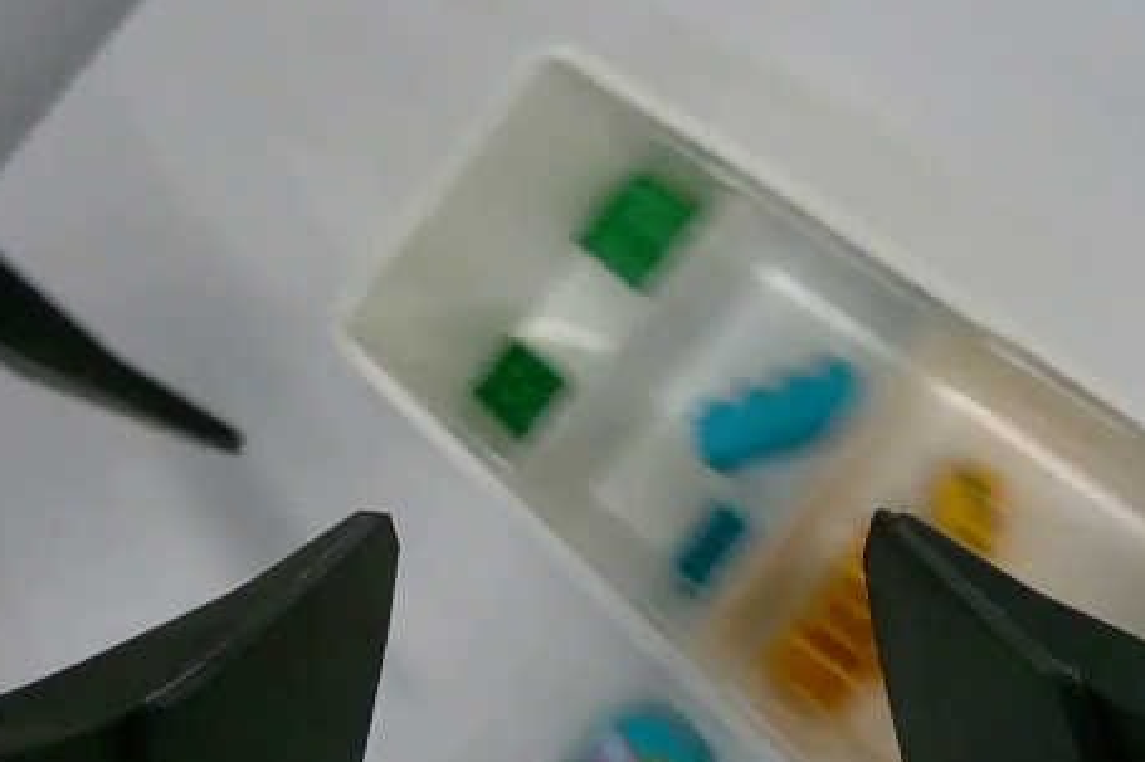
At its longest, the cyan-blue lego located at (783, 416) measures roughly 2.5in.
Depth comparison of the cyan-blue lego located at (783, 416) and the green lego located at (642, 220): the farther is the green lego.
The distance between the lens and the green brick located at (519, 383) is 16.3in.
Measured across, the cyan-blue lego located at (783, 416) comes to 1.0in.
